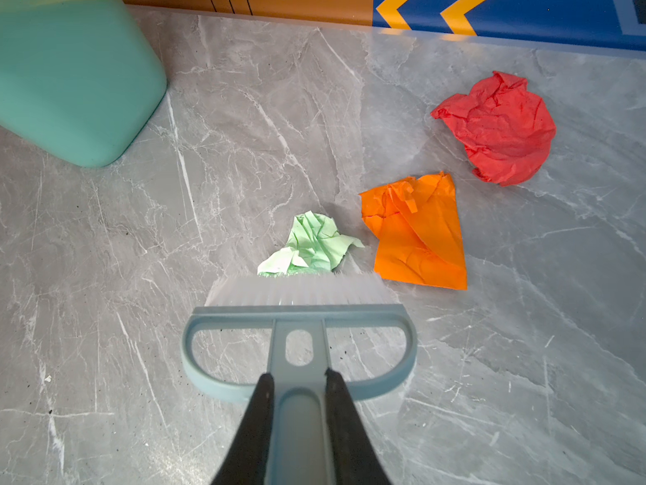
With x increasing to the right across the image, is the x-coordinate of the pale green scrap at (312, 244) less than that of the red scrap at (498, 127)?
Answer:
yes
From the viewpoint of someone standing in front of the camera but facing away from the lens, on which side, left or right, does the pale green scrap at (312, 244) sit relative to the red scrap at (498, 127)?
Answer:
left
